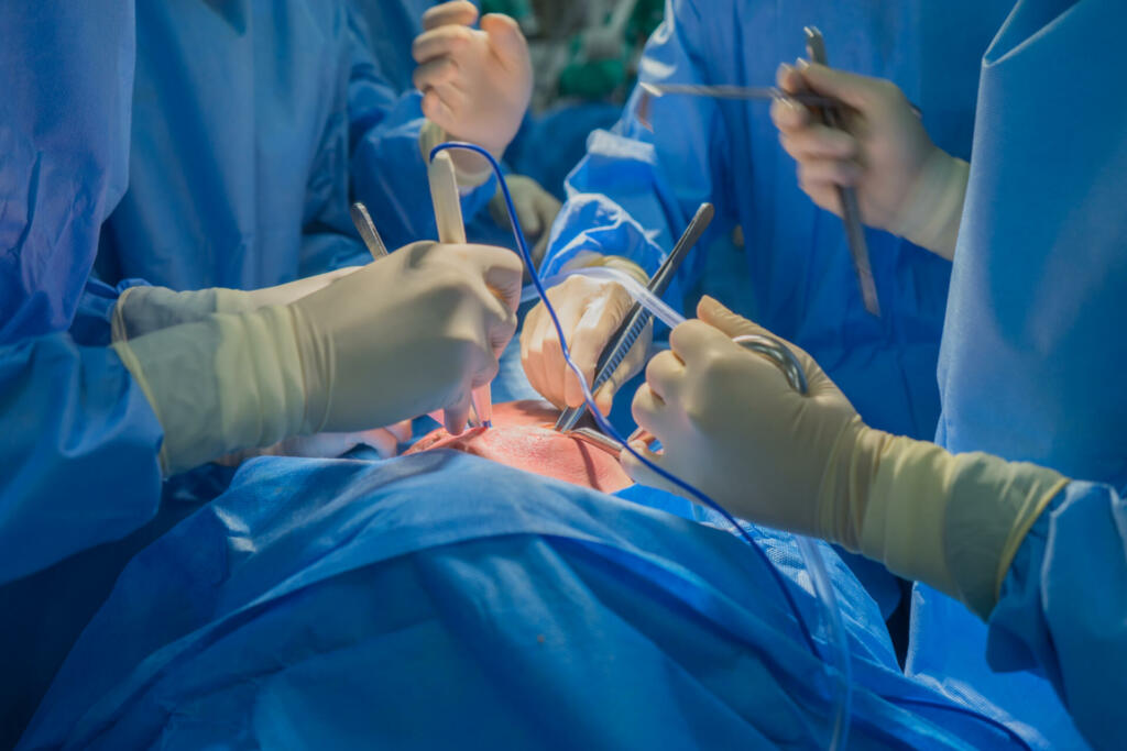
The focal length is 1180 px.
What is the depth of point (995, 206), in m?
0.666
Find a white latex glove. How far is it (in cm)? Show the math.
Location: (829, 463)
Opposite edges: (646, 375), (1015, 548)
Apparent span = sqrt((1015 - 646)^2 + (548 - 375)^2) = 408 px
Real span ≈ 22.0 cm
Distance from the camera = focal length * real span / apparent span = 1180 * 22.0 / 408 = 63.6 cm
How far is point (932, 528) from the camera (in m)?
0.609
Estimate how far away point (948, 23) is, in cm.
88.1
